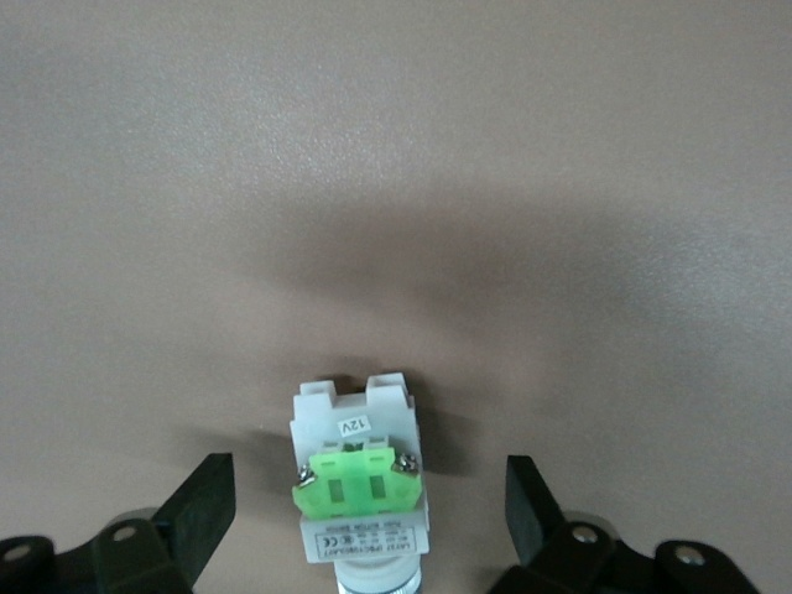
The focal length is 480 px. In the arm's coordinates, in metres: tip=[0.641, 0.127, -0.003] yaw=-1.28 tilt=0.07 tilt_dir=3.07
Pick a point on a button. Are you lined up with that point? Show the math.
Button: pixel (364, 496)
Going straight down, the gripper lands at: (369, 483)
Offset right in the image ≈ 0.001 m
Offset up in the image ≈ 0.011 m, after correcting for the viewing angle (in raw pixels, the point is below the landing spot)
Image right, in the arm's axes = (cos(yaw), sin(yaw)) = (cos(-1.28), sin(-1.28)) = (0.287, -0.958)
Image up, in the arm's axes = (-sin(yaw), cos(yaw)) = (0.958, 0.287)
Move = offset right × image right + offset up × image up = 0.001 × (0.287, -0.958) + 0.011 × (0.958, 0.287) = (0.011, 0.002) m
Goal = tip + move = (0.641, 0.127) + (0.011, 0.002) = (0.652, 0.129) m
Length of the move = √(0.011² + 0.002²) = 0.011 m
Lined up (within 0.02 m)? 0.011 < 0.02, so yes
